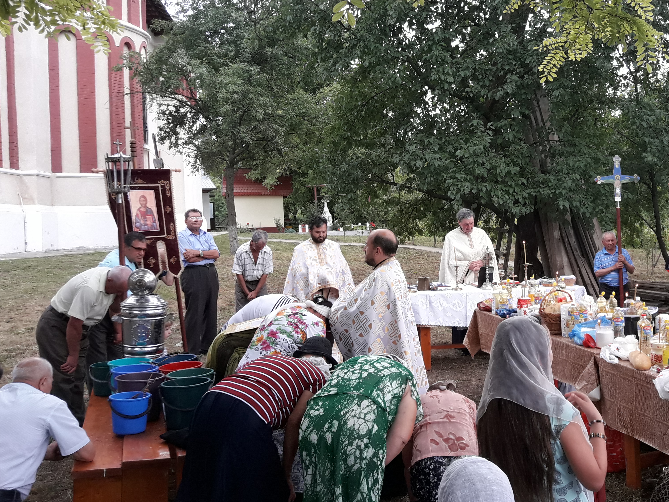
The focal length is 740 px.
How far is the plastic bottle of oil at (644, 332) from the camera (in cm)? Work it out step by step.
Edge pixels: (645, 309), (645, 354)
True size: about 27.3 cm
Size in the image = 354 - 309 = 45 px
Distance = focal length * true size / size in the image = 740 * 27.3 / 45 = 448.9 cm
